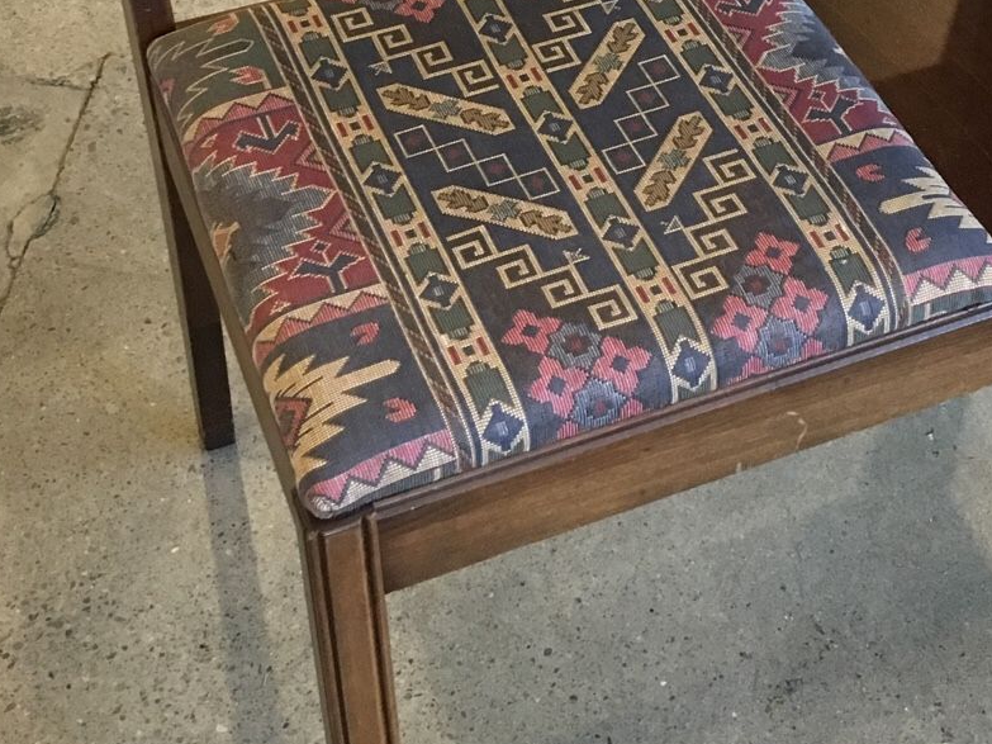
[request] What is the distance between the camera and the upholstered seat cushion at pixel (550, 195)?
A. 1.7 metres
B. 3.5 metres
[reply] A.
